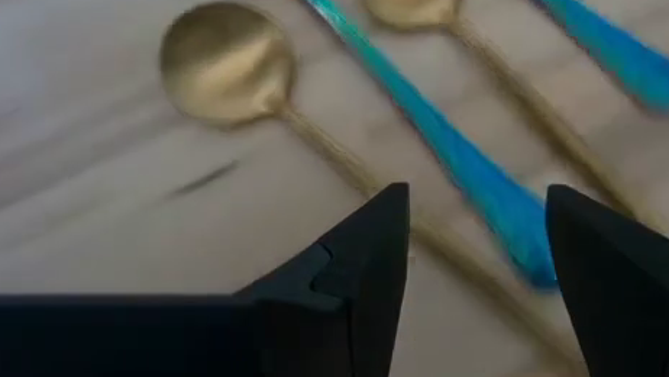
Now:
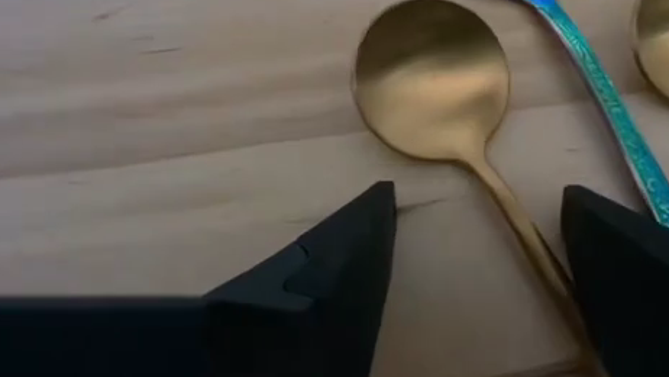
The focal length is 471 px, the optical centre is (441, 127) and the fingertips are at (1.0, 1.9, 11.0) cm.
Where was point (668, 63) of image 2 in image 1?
[393, 1]
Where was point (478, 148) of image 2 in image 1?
[282, 102]
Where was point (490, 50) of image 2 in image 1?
[269, 30]
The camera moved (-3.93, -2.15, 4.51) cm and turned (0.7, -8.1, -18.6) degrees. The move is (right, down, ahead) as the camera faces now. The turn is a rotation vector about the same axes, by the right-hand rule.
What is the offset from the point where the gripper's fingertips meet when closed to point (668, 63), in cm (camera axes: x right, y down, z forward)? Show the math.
Same point in image 1: (393, 1)
Lens distortion: small
With the camera's turn undone = (393, 1) rotated by (-0.7, 8.1, 18.6) degrees = (500, 9)
Disparity in x = 500 - 668 = -168 px
Pixels from centre = 500 - 441 = 59 px
Depth = (focal length * move right - pixels from centre * move ahead) / disparity = (471 * (-3.93) - 59 * 4.51) / (-168) = (-1851.03 - 266.09) / (-168) = -2117.12 / (-168) = 12.6 cm
Right of the camera = (x - centre x) * depth / focal length = (668 - 441) * 12.6 / 471 = 6.1 cm
Down from the camera = (y - centre y) * depth / focal length = (63 - 127) * 12.6 / 471 = -1.7 cm
Offset = (right, down, depth) - fingertips = (6.1, -1.7, 12.6) - (1.0, 1.9, 11.0) = (5.1, -3.6, 1.6) cm
If I closed now, would that point be between the fingertips? no
